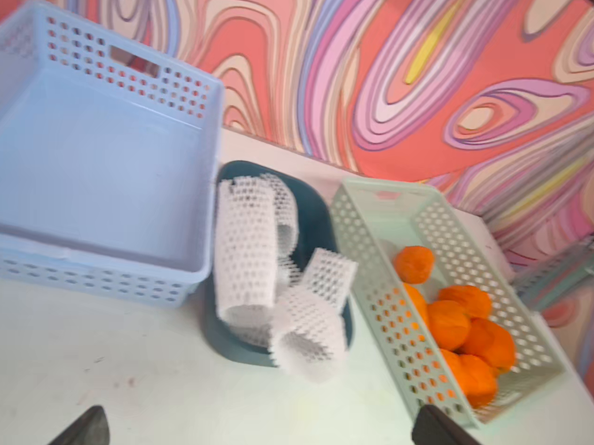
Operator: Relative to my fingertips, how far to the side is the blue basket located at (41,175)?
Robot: 247 millimetres to the left
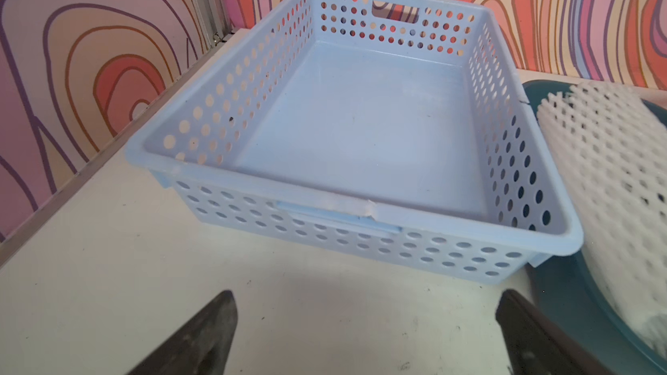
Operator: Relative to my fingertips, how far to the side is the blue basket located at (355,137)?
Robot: 12 millimetres to the left
